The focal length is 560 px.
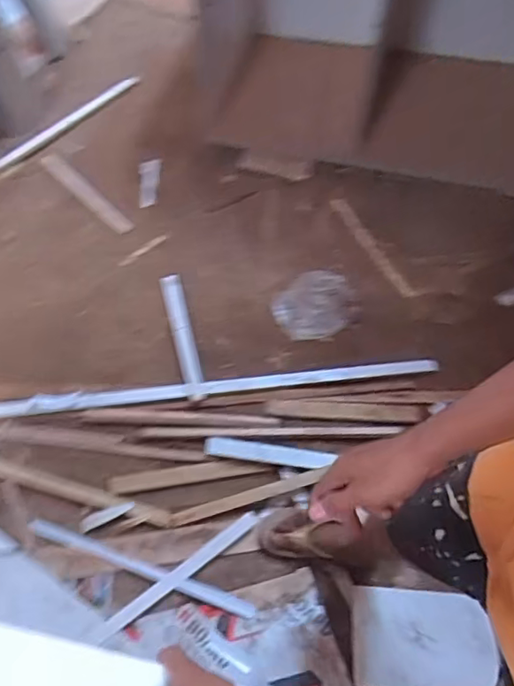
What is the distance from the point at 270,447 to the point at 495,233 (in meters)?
0.94

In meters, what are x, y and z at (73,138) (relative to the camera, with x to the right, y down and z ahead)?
(-0.646, -0.697, 1.956)

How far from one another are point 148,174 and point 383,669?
1.55 m

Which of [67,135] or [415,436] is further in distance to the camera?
[67,135]

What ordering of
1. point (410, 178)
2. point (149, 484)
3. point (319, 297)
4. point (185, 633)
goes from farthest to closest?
point (410, 178) → point (319, 297) → point (149, 484) → point (185, 633)

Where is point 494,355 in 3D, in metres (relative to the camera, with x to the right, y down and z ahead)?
(0.597, 0.042, 1.525)

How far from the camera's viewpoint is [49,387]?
4.812ft

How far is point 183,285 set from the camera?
1.69 m

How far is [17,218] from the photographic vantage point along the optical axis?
183.1cm

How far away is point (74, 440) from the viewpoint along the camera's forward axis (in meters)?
1.39

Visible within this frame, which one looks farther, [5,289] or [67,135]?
[67,135]

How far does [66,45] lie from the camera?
2.31 m

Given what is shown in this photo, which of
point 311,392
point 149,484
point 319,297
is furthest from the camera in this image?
point 319,297

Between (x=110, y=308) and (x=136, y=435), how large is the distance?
1.454ft

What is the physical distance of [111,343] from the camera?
1585 millimetres

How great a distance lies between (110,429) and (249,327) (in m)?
0.49

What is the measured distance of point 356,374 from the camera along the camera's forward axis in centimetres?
153.4

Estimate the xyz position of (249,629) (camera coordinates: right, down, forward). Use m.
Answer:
(-0.020, 0.628, 1.183)

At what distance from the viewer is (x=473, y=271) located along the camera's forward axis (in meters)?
1.70

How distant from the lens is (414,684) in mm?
1144

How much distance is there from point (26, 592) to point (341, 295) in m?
1.13

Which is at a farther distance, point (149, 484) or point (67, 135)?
point (67, 135)

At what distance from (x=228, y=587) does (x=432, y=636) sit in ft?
1.44
